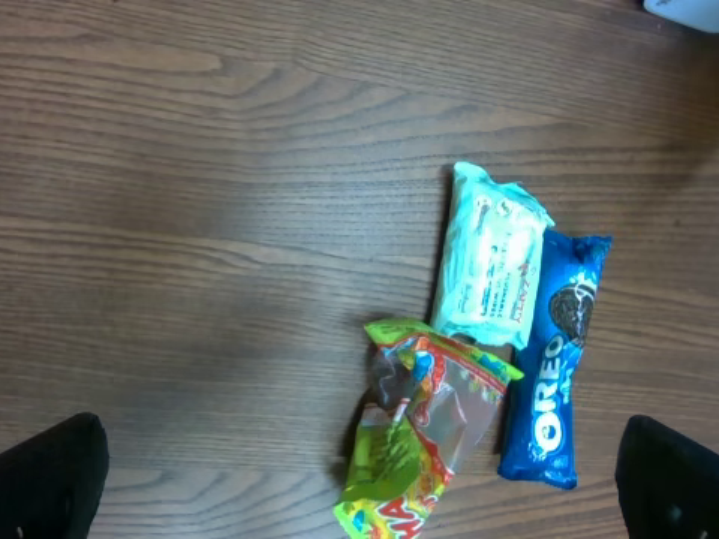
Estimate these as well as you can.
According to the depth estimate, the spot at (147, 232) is 32 centimetres from the camera.
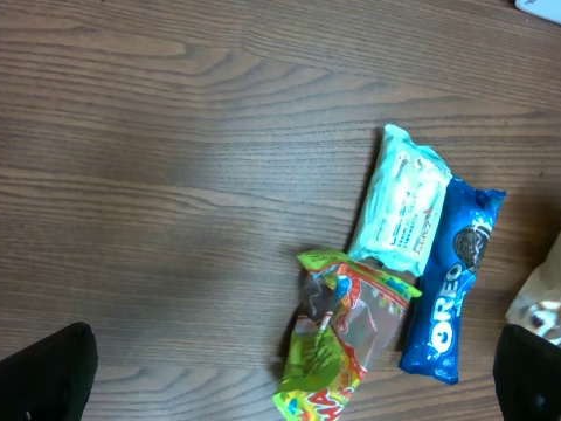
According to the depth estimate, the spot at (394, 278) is 34 centimetres from the camera.
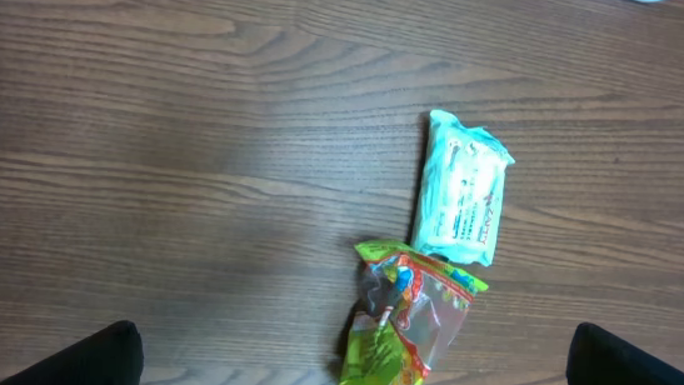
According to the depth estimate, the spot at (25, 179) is 31 centimetres from the camera.
